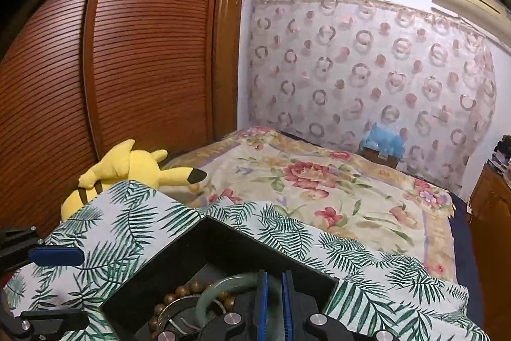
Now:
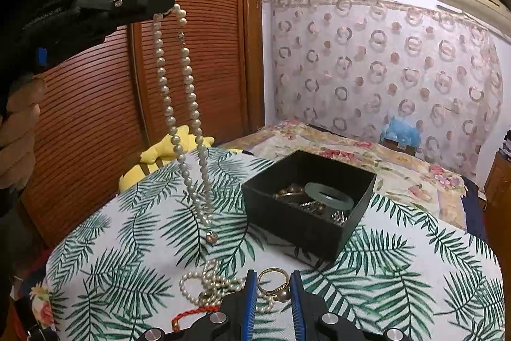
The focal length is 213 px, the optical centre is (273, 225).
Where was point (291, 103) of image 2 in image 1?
[265, 107]
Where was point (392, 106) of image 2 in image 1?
[374, 112]
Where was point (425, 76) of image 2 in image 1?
[412, 81]
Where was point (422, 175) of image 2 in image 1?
[405, 193]
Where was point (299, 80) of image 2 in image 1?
[275, 82]
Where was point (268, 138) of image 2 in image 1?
[231, 149]
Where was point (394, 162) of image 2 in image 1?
[375, 177]
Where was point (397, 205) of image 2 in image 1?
[374, 304]
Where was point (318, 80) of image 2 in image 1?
[295, 82]
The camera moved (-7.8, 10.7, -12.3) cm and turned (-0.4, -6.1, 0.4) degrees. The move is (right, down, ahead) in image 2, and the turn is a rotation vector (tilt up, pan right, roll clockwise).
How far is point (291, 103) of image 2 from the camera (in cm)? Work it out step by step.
In image 1: (265, 107)
Lens distortion: too large to triangulate
Depth by eye ≈ 203.1 cm
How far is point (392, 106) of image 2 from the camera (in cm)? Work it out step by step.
In image 1: (374, 112)
Lens distortion: too large to triangulate
Depth by eye ≈ 149.3 cm
